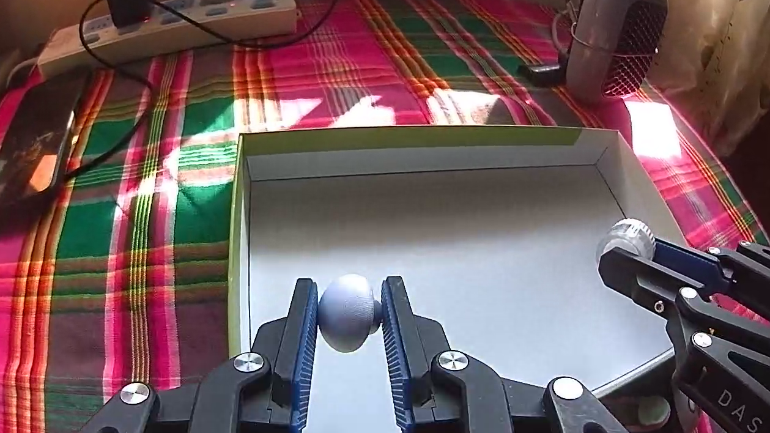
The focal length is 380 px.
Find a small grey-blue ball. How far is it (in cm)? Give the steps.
Position in the image: (345, 313)
Opposite edges: (325, 289), (369, 335)
Apparent span = √((369 - 325)² + (335 - 289)²) = 64 px
Physical span ≈ 1.9 cm
Distance = focal length × physical span / apparent span = 380 × 1.9 / 64 = 11.3 cm
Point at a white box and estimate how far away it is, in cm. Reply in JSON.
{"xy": [609, 156], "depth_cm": 21.6}
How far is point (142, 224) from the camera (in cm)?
17.8
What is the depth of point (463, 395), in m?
0.067
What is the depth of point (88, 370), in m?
0.128
